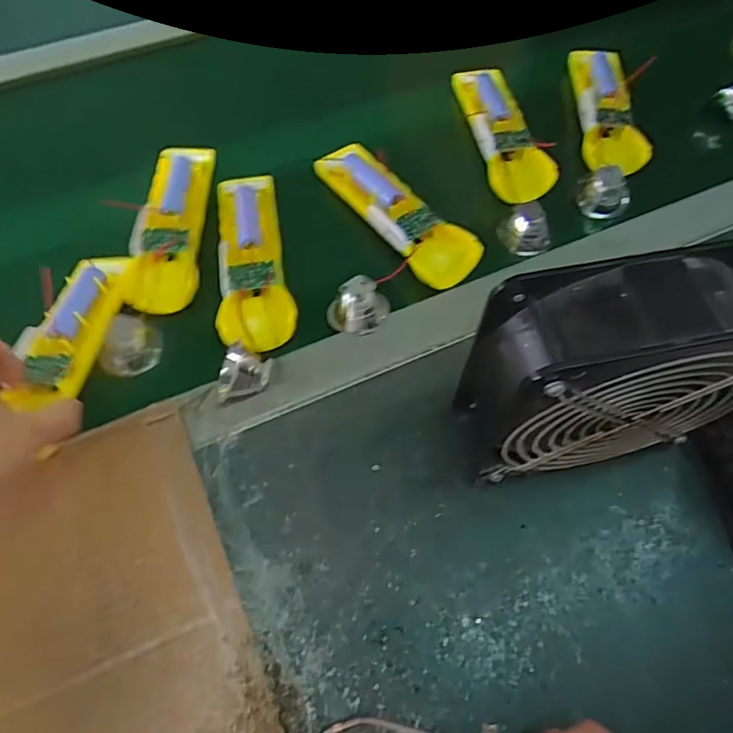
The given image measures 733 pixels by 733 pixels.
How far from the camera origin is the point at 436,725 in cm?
29.9

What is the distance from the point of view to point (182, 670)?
0.305 meters

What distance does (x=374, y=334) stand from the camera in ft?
1.339

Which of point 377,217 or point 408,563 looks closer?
point 408,563

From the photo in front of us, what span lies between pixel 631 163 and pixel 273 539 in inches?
14.65

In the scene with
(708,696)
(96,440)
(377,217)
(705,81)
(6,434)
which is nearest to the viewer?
(6,434)

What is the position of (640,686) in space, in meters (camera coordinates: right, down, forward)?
(0.146, 0.170, 0.308)

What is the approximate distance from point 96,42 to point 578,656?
2.119ft

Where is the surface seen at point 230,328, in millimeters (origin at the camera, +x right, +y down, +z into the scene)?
(-90, -25, 385)

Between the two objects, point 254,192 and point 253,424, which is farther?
point 254,192

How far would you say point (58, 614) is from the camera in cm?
31.7

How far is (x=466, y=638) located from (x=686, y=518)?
0.151 meters

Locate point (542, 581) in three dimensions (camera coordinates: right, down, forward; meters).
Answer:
(0.101, 0.124, 0.333)

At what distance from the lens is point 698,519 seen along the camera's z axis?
0.344m

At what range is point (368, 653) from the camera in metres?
0.316

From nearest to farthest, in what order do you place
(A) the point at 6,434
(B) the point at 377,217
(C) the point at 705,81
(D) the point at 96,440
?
(A) the point at 6,434 → (D) the point at 96,440 → (B) the point at 377,217 → (C) the point at 705,81

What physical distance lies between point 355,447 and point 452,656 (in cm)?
13.0

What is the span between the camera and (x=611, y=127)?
444mm

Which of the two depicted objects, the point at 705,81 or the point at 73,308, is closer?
the point at 73,308

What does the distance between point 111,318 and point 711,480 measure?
39.8cm

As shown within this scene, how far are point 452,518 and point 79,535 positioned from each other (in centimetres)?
22.0

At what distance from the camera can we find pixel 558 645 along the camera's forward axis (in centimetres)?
31.8

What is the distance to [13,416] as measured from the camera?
27.9 centimetres
